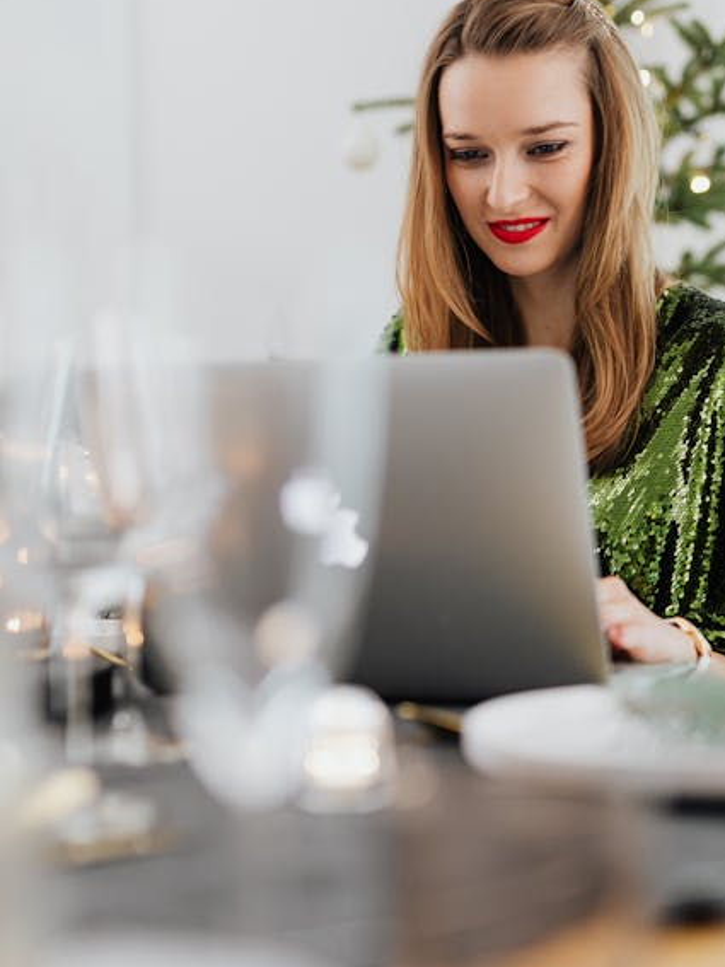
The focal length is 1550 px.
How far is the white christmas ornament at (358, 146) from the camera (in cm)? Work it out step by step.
Opposite edges: (358, 121), (358, 172)
Physical span ≈ 9.1 cm
Span in pixels = 172 - 121 = 51 px
Depth = focal length * physical span / span in pixels = 1550 * 9.1 / 51 = 276.6 cm
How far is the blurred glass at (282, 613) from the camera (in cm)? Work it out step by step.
Opposite edges: (268, 362), (265, 809)
Physical span ≈ 26.5 cm
Span in pixels = sqrt((268 - 265)^2 + (809 - 362)^2) = 447 px
Depth = focal length * physical span / span in pixels = 1550 * 26.5 / 447 = 91.9 cm
